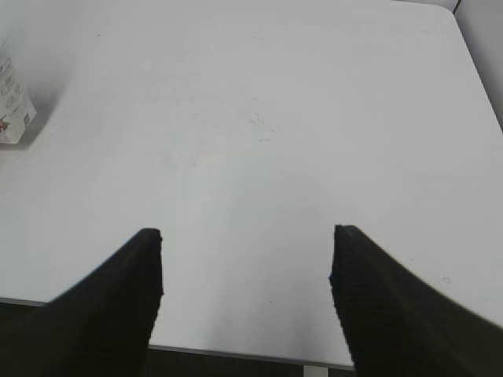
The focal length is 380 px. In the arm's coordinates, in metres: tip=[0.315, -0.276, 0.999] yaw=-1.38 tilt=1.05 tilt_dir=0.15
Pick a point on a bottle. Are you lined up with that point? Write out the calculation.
Bottle: at (12, 101)
Spot straight below the gripper: (227, 374)
Error right in the picture ≈ -0.217 m
Error up in the picture ≈ 0.238 m
Picture right, in the arm's axes = (cos(yaw), sin(yaw)) = (cos(-1.38), sin(-1.38)) = (0.190, -0.982)
Picture up, in the arm's axes = (-sin(yaw), cos(yaw)) = (0.982, 0.190)
Move = error right × picture right + error up × picture up = -0.217 × (0.190, -0.982) + 0.238 × (0.982, 0.190) = (0.192, 0.258) m
New position = tip + move = (0.315, -0.276) + (0.192, 0.258) = (0.507, -0.018) m
Length of the move = √(0.192² + 0.258²) = 0.322 m
Lined up (within 0.02 m)? 0.322 ≥ 0.02, so no
